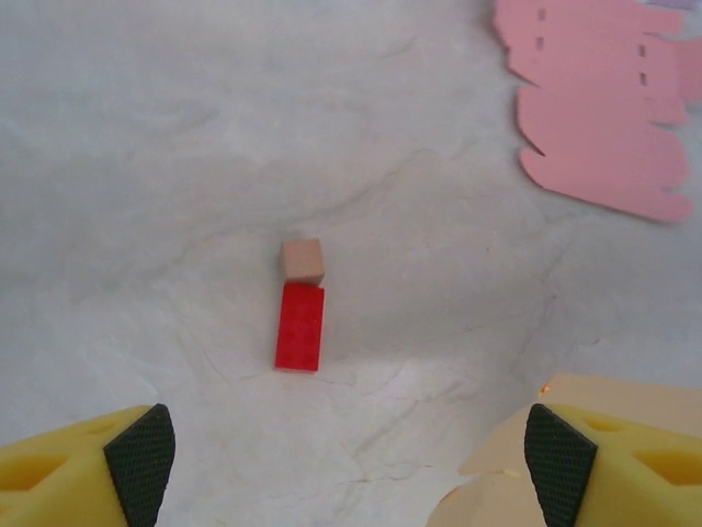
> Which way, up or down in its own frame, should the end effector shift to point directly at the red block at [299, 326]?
down
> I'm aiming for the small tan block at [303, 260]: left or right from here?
left
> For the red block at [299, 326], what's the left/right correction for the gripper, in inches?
1.3 inches to the left
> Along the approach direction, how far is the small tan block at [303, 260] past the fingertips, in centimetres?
22.4 centimetres
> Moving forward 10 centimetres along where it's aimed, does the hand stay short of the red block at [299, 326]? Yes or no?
yes
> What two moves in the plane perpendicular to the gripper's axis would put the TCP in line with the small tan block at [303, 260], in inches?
1.2 inches to the left, then 2.6 inches down
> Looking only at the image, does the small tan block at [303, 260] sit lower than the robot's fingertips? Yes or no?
no
